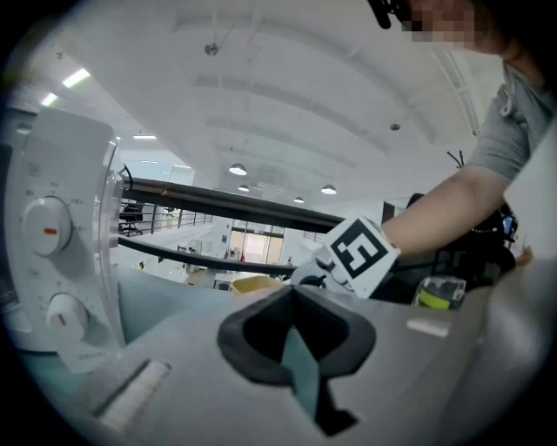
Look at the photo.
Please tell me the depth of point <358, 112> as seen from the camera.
2.604 m
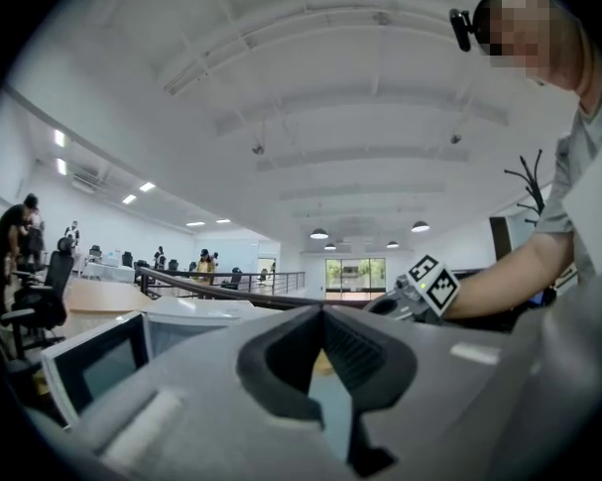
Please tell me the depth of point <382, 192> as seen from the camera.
4.332 m
